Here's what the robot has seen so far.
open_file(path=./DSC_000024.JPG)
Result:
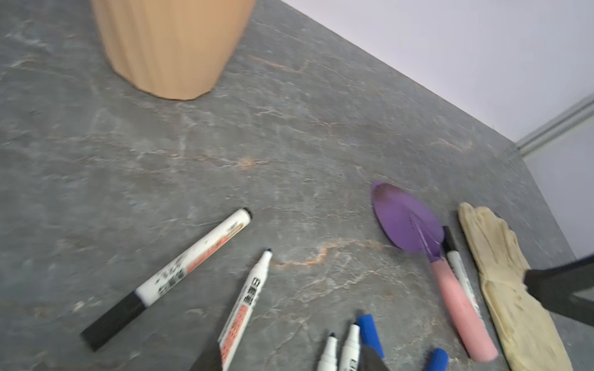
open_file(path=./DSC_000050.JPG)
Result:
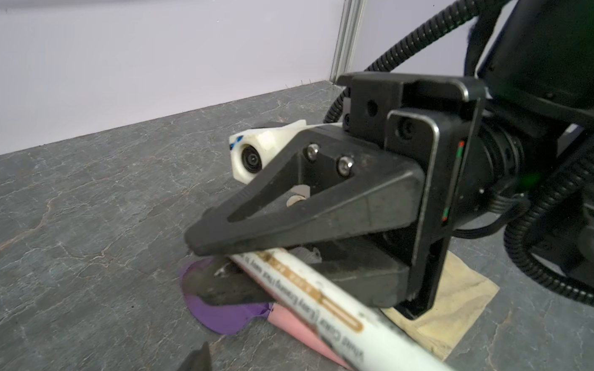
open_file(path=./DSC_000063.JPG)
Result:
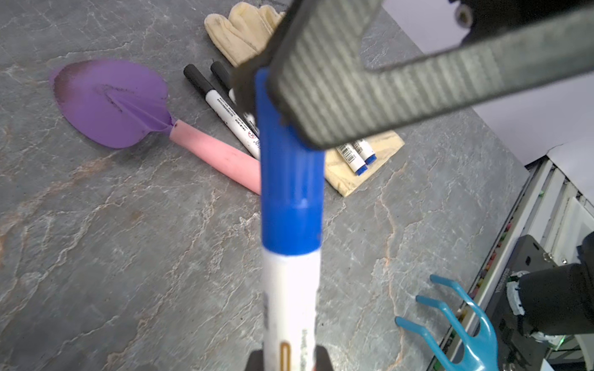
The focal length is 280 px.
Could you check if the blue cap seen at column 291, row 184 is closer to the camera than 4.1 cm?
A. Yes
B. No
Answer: B
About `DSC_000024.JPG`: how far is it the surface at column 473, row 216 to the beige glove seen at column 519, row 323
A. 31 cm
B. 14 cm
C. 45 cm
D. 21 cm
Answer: B
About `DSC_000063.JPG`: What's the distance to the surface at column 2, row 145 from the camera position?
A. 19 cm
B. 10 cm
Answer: A
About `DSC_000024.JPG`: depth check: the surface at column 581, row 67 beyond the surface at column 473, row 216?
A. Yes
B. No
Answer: A
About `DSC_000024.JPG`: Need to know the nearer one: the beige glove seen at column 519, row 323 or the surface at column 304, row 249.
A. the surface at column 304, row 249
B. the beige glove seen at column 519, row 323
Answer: A
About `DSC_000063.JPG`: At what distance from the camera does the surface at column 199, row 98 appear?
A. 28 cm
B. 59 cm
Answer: A
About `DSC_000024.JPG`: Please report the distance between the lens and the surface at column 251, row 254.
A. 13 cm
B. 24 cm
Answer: B
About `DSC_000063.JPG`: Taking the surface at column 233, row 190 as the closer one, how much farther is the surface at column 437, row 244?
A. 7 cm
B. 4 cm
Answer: A
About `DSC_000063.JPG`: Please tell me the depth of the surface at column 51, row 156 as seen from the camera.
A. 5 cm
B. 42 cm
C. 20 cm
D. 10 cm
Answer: C
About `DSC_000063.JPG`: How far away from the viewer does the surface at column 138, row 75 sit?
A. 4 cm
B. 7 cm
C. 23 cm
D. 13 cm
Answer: C
